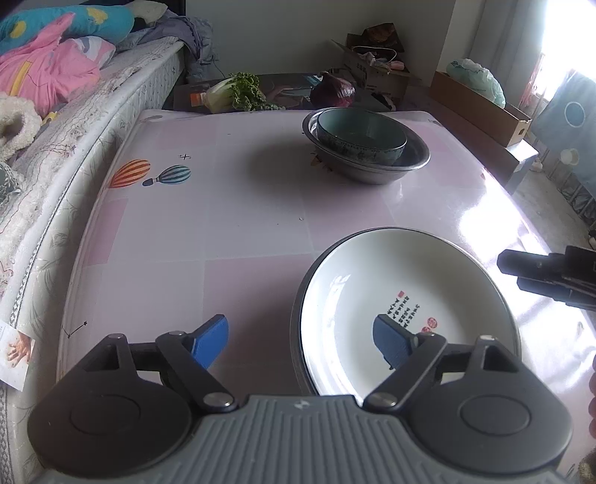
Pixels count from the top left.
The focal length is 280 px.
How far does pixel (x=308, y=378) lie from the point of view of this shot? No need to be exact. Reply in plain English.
About 0.15 m from the camera.
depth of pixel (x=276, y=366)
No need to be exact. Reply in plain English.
About 0.19 m.
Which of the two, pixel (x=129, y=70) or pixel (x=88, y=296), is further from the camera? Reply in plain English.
Farther: pixel (x=129, y=70)
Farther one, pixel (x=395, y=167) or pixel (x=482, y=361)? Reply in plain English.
It's pixel (x=395, y=167).
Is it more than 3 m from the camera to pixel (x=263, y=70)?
no
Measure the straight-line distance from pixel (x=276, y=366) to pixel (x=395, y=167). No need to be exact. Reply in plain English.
The distance is about 0.24 m.
